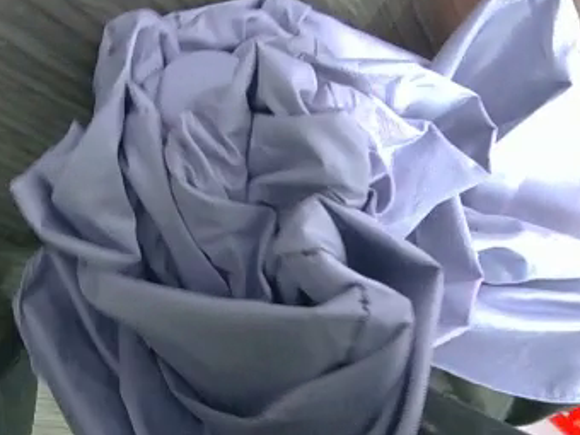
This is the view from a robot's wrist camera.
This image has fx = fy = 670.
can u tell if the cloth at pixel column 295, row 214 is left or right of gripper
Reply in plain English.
Relative to the end effector, the cloth at pixel column 295, row 214 falls on the right.

